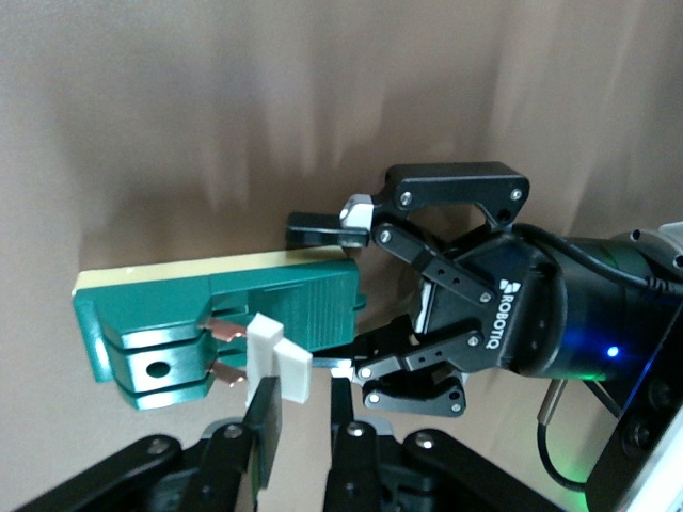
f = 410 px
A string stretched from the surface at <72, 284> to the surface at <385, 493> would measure 15.9 cm.
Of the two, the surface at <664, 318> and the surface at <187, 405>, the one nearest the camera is the surface at <664, 318>.
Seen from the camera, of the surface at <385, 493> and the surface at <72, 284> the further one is the surface at <72, 284>.
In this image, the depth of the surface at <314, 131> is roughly 18.4 cm.
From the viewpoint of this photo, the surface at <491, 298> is 19.1 cm away.
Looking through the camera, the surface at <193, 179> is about 17.5 cm away.
